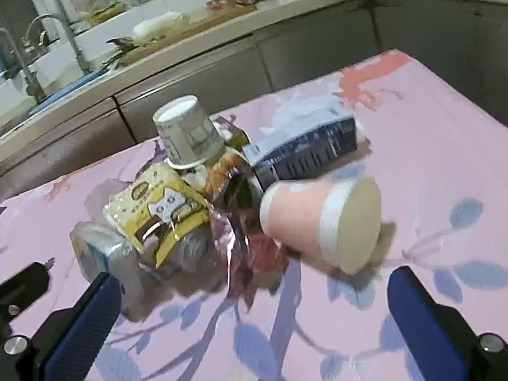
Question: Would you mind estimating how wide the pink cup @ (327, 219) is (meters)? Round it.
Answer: 0.06 m.

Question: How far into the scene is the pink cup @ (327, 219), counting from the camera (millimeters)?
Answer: 228 mm.

